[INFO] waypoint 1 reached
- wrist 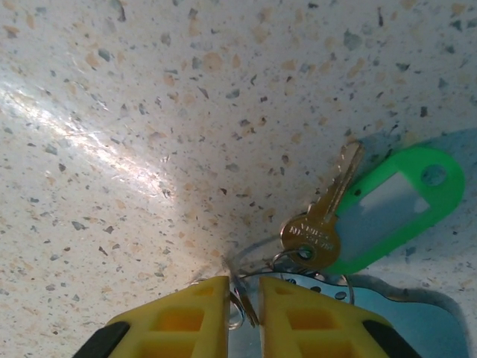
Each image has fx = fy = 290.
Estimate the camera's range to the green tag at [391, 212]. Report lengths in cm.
Approximately 8.3 centimetres
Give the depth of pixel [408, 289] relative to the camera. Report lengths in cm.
Approximately 10.7 centimetres
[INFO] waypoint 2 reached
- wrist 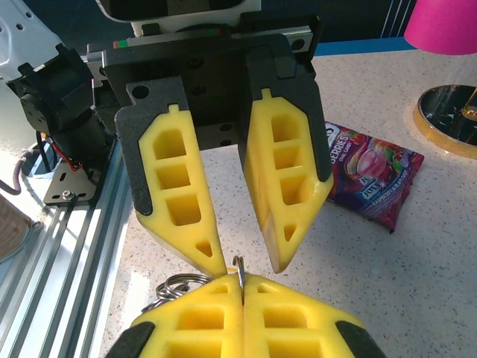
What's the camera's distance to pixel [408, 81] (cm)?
Approximately 52.9 centimetres
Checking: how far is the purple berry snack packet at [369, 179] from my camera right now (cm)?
Approximately 35.1 centimetres
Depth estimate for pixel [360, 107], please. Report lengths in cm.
Approximately 48.7 centimetres
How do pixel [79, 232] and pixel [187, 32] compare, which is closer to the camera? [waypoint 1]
Pixel [187, 32]
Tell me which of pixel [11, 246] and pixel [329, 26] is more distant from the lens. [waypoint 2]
Pixel [329, 26]
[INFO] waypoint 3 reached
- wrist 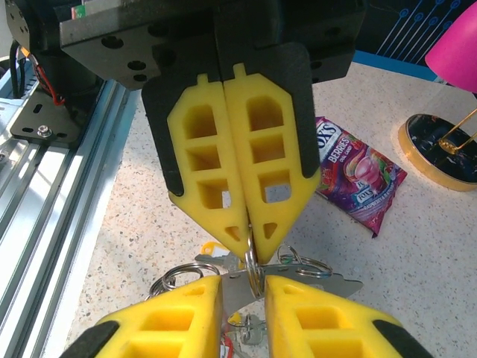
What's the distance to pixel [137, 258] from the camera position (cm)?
Approximately 28.0 centimetres
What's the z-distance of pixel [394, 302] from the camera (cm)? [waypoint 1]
Approximately 10.5 centimetres
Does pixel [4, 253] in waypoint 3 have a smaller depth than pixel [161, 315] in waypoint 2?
No
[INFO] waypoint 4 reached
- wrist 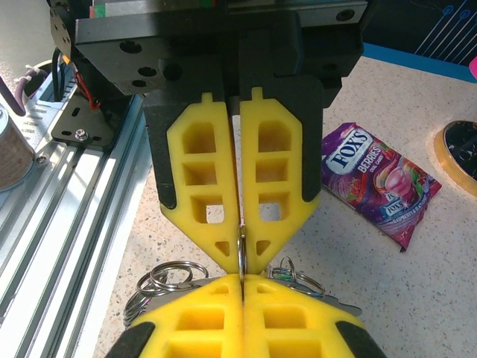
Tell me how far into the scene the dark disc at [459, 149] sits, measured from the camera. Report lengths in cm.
Approximately 45.0 centimetres
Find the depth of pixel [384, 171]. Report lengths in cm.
Approximately 37.4 centimetres
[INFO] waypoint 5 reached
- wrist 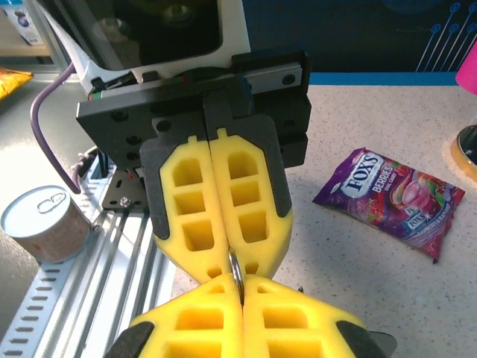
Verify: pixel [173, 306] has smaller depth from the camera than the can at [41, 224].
Yes
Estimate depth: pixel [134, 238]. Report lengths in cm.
Approximately 38.1 centimetres
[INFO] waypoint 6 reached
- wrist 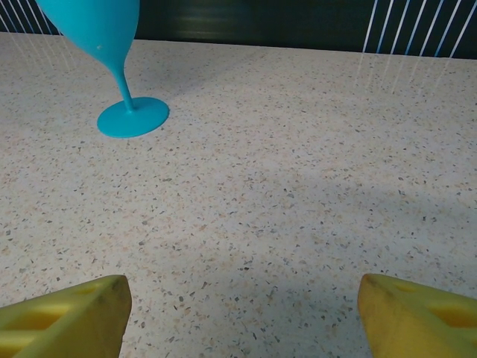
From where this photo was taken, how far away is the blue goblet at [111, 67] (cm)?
Approximately 26.3 centimetres
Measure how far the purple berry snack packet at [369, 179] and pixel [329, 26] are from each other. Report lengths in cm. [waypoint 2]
Approximately 44.1 centimetres
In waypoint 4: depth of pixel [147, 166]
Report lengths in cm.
Approximately 35.0 centimetres
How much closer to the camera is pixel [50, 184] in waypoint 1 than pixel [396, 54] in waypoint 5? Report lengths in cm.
56.9 centimetres
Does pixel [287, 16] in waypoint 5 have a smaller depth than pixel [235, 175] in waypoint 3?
No
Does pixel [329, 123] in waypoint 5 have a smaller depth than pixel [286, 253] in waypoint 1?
No
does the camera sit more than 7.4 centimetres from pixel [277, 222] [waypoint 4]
Yes
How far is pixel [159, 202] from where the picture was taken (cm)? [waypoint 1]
Approximately 8.9 centimetres
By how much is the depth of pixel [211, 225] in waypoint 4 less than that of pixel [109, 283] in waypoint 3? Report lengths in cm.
16.3 centimetres
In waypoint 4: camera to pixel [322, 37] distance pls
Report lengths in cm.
Approximately 11.0 centimetres
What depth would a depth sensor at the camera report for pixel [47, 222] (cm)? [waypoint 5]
Approximately 32.0 centimetres
